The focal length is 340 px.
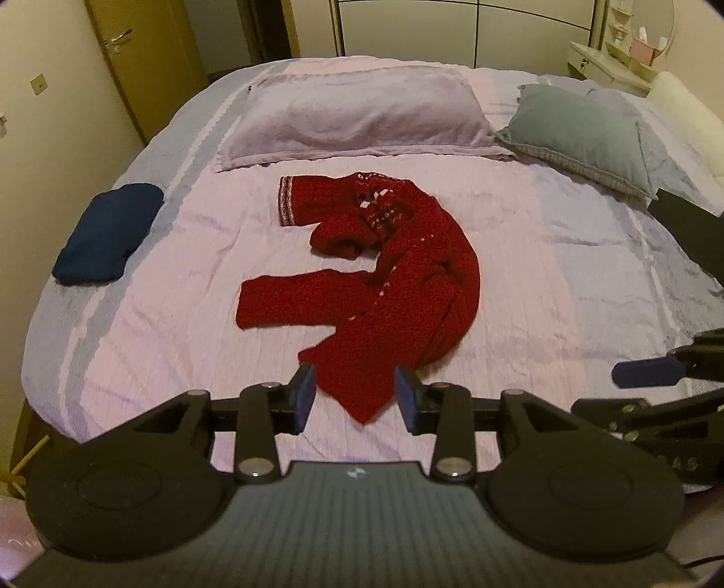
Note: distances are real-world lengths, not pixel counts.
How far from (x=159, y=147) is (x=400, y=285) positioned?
936 millimetres

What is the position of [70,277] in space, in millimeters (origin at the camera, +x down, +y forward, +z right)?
(-38, 543, -645)

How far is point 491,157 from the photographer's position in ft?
2.40

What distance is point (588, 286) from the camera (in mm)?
506

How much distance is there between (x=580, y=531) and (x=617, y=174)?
0.85m

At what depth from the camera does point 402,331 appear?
0.43 meters

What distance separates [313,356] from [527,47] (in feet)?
7.12

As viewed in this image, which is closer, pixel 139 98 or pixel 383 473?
pixel 383 473

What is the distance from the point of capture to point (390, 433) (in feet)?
1.30

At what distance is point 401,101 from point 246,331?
64.7cm

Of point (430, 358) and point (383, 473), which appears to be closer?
point (383, 473)

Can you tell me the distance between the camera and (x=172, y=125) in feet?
3.12

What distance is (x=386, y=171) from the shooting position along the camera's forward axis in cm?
72.8

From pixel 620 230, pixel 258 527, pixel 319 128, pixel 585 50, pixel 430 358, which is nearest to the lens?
pixel 258 527

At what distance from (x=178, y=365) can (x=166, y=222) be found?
393 mm

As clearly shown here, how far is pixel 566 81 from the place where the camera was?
0.96 m

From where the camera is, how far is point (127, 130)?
1550mm

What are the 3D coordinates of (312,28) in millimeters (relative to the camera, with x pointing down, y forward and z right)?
(-1659, 1612, -300)

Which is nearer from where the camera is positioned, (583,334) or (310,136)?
(583,334)

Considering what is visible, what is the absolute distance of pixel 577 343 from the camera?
0.45 m

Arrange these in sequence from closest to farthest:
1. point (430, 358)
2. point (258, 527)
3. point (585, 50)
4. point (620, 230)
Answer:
point (258, 527), point (430, 358), point (620, 230), point (585, 50)

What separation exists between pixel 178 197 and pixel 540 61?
2.13m

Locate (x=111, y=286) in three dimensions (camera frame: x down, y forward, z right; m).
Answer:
(-0.017, 0.568, -0.523)
